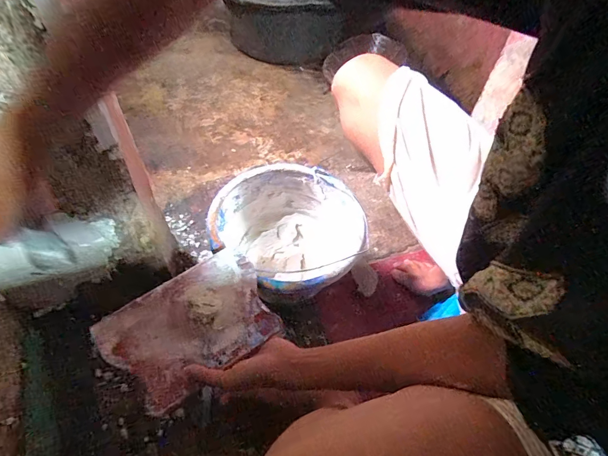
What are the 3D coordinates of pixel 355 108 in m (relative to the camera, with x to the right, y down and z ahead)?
(0.080, -0.186, 0.577)

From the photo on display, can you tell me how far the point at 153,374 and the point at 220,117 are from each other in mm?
796

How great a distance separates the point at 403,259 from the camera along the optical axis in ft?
2.454

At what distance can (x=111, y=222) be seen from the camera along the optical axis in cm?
47.9

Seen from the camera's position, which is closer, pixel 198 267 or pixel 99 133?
pixel 99 133

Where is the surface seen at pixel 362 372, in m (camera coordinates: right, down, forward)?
(0.060, 0.148, 0.380)

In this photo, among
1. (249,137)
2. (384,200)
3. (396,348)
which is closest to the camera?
(396,348)

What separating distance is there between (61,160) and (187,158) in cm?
54.4

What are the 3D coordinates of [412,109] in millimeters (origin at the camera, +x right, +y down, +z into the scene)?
(153, -168, 529)

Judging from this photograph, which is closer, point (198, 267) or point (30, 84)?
point (30, 84)

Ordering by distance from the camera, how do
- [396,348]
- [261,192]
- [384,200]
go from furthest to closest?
[384,200] → [261,192] → [396,348]

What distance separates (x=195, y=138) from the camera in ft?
3.176

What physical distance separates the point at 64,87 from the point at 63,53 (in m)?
0.035

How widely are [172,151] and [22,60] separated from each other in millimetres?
639

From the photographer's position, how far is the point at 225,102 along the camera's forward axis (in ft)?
3.562

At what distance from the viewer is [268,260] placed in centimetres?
66.5

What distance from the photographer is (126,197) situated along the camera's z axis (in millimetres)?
457

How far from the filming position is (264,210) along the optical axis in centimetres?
68.6

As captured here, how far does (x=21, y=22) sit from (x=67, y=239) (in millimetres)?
276

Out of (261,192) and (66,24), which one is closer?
(66,24)

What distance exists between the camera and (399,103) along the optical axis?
0.534 metres

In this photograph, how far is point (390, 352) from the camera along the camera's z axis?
1.240 feet

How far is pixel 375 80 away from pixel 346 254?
280 mm
